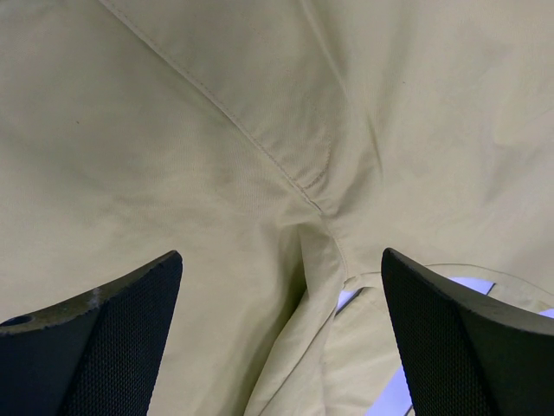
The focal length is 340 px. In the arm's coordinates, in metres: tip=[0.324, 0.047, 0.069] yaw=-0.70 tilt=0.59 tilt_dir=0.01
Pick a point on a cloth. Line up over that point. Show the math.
Cloth: pixel (281, 140)
Where the gripper would land: (231, 195)
Error right in the image ~ 0.032 m
Error up in the image ~ 0.028 m
Image right, in the arm's axes = (cos(yaw), sin(yaw)) = (cos(-0.70), sin(-0.70)) = (0.765, -0.644)
Image up, in the arm's axes = (-sin(yaw), cos(yaw)) = (0.644, 0.765)
Move = error right * image right + error up * image up = 0.032 * (0.765, -0.644) + 0.028 * (0.644, 0.765) = (0.043, 0.001) m
New position = tip + move = (0.324, 0.047) + (0.043, 0.001) = (0.367, 0.048) m
Length of the move = sqrt(0.043**2 + 0.001**2) = 0.043 m
Lined up before moving (within 0.02 m)? 0.043 >= 0.02, so no
